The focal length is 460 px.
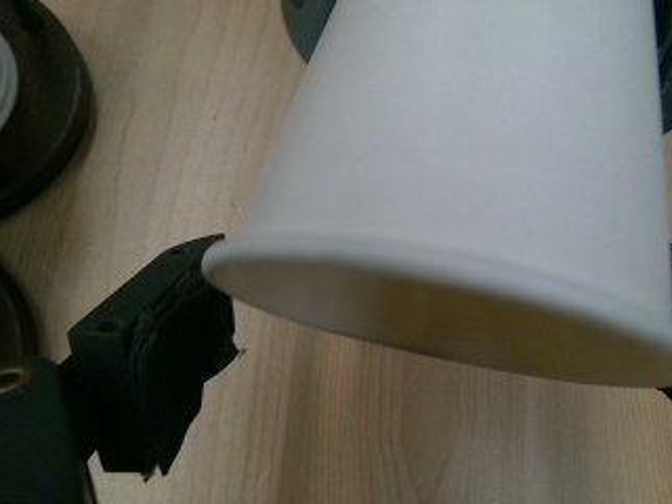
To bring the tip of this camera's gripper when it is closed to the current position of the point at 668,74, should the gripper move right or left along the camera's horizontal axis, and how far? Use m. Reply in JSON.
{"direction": "right", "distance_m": 0.040}

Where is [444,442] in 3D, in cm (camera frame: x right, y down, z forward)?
(4.0, 6.9, 16.2)

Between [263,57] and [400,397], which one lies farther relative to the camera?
[263,57]

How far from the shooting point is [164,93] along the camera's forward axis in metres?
0.194

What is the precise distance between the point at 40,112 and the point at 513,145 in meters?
0.184

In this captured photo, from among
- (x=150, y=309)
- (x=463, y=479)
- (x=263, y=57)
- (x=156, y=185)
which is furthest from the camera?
(x=263, y=57)

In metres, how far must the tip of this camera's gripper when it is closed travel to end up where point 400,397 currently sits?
0.071

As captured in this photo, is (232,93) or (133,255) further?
(232,93)

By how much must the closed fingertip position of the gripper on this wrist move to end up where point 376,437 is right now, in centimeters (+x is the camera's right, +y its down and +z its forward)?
(-0.5, 5.9, 4.9)

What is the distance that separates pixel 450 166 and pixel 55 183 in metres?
0.177

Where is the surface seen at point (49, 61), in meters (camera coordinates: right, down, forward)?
(-0.108, -0.072, 0.182)

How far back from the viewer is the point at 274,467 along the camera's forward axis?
15.7 centimetres

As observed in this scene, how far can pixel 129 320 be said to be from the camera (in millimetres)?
68

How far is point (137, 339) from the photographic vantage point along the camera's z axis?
6.8 cm

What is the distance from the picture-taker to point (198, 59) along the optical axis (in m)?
0.200

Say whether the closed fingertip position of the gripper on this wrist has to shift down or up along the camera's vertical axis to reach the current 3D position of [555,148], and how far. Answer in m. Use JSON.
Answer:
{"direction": "up", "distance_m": 0.019}

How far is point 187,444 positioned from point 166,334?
0.335 ft

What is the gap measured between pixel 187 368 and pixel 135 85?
0.512 ft

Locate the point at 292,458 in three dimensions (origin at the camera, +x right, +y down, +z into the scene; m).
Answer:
(-0.014, 0.071, 0.158)

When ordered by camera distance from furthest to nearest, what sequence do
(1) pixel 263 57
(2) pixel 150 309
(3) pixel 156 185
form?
(1) pixel 263 57 > (3) pixel 156 185 > (2) pixel 150 309

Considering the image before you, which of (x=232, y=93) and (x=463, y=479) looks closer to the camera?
(x=463, y=479)

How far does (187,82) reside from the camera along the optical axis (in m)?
0.196

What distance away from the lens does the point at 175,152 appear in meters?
0.187

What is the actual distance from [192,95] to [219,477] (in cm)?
14.7

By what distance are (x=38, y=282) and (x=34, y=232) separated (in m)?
0.019

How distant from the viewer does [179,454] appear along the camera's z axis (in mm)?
156

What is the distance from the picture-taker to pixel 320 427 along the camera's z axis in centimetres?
16.1
